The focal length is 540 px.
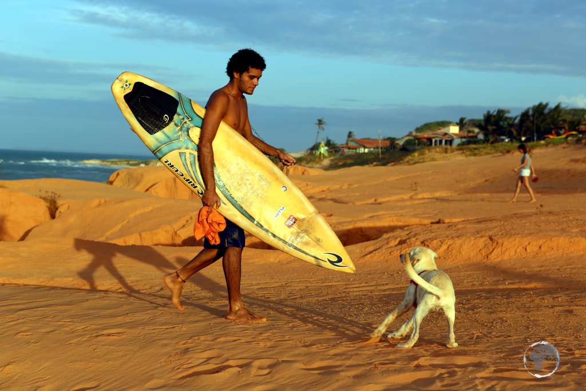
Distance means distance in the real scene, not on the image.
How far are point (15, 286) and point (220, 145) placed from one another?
3.36 meters

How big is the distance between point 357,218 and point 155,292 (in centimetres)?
609

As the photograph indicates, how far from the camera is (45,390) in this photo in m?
3.15

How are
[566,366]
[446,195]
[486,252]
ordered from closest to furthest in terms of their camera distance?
1. [566,366]
2. [486,252]
3. [446,195]

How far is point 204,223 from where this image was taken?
14.5ft

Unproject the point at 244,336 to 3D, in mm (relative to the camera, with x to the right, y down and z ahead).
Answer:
(-350, 1012, 3902)

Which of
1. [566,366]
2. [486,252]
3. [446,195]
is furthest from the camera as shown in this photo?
[446,195]

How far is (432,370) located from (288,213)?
7.38ft

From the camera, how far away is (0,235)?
1427 cm

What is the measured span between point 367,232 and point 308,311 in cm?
593

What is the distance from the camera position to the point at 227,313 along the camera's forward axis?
4504 millimetres

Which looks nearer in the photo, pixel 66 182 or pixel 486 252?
pixel 486 252

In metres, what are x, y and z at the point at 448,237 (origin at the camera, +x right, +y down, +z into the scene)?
(2.37, 0.64, 8.30)

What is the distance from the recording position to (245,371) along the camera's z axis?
10.4ft

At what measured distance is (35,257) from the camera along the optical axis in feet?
26.5

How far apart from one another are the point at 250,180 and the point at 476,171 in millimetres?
21186

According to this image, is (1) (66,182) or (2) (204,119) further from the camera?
(1) (66,182)

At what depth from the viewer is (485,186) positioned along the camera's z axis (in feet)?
72.4

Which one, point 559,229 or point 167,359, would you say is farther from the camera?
point 559,229

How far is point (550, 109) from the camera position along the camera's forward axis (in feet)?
185

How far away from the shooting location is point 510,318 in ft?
15.6

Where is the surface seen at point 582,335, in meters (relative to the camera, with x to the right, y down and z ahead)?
(2.23, 1.08, 4.20)

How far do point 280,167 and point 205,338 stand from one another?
221cm
